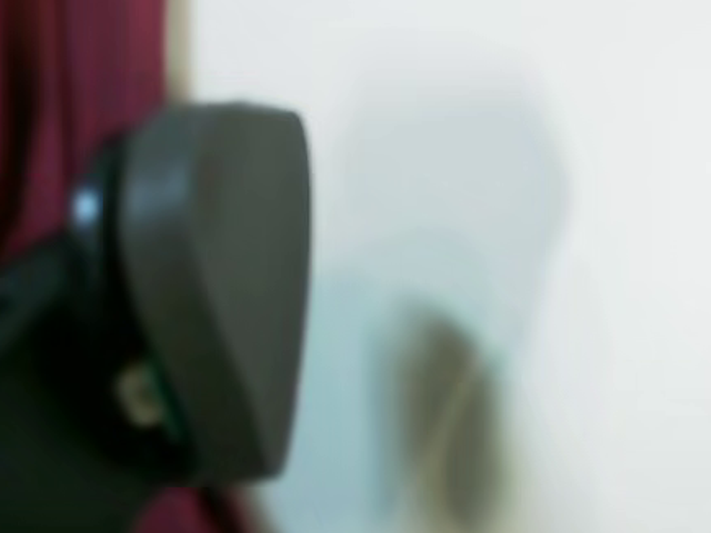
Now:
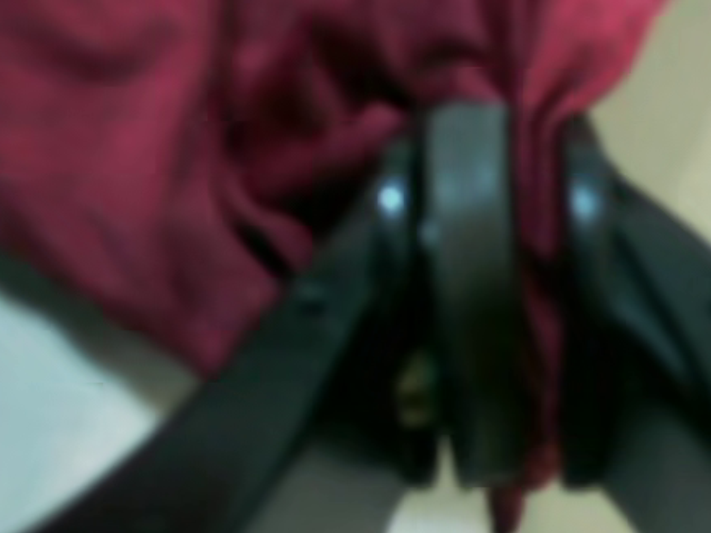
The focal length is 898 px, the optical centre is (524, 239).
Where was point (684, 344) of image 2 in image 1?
on the gripper
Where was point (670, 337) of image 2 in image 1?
on the gripper
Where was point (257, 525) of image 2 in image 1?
on the gripper
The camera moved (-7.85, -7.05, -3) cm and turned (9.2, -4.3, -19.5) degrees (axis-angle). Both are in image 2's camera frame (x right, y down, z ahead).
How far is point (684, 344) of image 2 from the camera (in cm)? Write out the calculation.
In image 1: it moves with the camera, so can't triangulate
Estimated depth ≈ 8.1 cm
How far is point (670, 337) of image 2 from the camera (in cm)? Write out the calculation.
In image 1: it moves with the camera, so can't triangulate
Estimated depth ≈ 8.3 cm
